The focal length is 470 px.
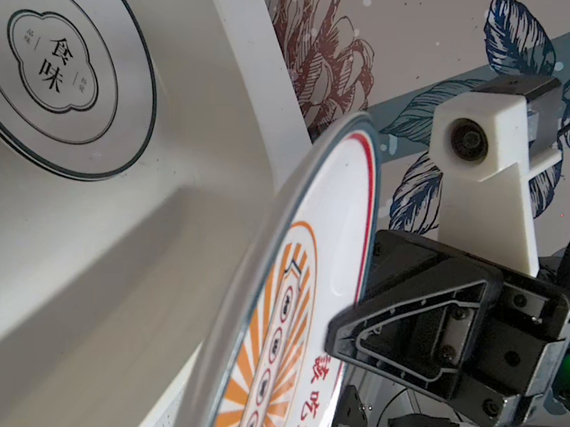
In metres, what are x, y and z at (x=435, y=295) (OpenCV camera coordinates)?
(0.065, 0.036, 0.231)

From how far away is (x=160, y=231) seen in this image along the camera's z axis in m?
0.418

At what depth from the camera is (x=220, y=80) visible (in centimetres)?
43.0

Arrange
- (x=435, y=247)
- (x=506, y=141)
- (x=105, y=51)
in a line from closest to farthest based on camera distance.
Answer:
(x=506, y=141) < (x=435, y=247) < (x=105, y=51)

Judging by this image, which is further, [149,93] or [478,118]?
[149,93]

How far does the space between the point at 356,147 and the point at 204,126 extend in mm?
318

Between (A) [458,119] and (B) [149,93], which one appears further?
(B) [149,93]

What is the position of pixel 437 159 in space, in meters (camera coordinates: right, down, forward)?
(0.069, -0.023, 0.254)

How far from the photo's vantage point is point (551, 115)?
243 millimetres

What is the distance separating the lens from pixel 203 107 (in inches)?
17.47

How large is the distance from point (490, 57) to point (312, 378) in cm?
59.0

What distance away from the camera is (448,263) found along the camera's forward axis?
24.8 cm

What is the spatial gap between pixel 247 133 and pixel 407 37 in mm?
373

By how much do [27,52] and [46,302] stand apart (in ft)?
0.544

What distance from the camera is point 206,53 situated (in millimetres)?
426

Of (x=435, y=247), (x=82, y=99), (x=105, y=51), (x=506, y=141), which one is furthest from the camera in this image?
(x=105, y=51)

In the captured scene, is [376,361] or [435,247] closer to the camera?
[376,361]

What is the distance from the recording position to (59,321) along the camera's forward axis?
1.009 ft

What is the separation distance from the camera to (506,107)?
0.737ft

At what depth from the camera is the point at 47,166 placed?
30.4 centimetres

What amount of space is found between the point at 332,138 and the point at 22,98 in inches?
10.65

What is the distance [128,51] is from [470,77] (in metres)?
0.477

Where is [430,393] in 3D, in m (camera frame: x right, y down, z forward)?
(0.068, 0.083, 0.244)
